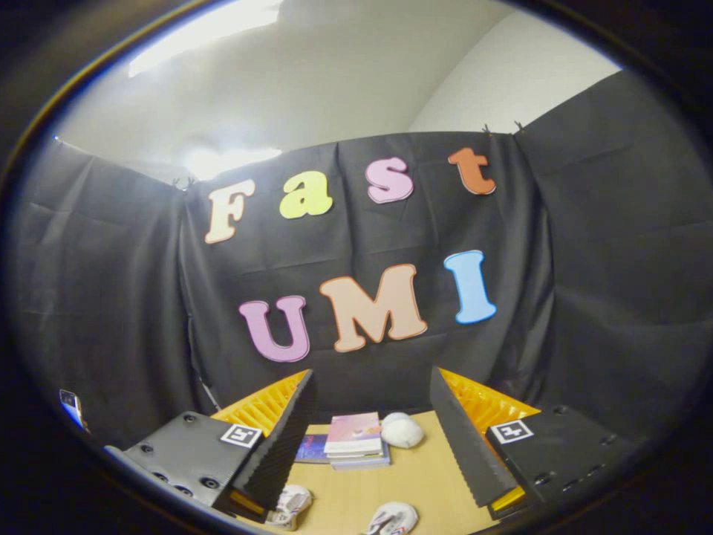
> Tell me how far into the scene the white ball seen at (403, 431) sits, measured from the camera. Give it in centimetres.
53.6 centimetres
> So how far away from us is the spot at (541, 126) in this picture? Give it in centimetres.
71.6 centimetres
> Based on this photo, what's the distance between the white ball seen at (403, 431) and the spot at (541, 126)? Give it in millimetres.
1540 millimetres
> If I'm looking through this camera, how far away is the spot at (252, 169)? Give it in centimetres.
109.1 centimetres
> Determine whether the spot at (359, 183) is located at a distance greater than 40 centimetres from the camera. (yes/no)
yes
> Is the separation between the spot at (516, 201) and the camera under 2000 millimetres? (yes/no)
yes
